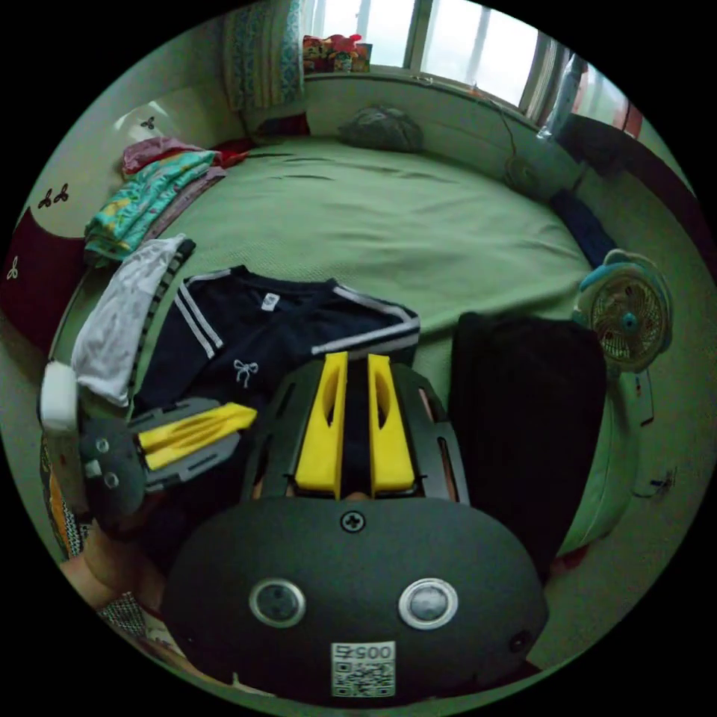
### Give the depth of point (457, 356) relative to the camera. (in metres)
0.247

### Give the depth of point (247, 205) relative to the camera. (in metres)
0.435

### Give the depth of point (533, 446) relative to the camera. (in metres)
0.176

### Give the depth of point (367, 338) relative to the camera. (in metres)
0.271

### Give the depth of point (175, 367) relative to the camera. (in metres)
0.262

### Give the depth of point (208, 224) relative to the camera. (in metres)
0.405

